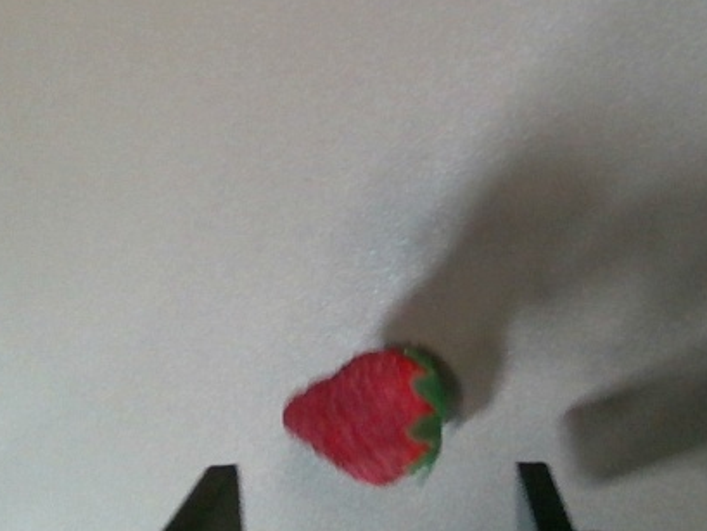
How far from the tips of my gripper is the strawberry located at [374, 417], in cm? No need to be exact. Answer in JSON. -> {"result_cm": 2}
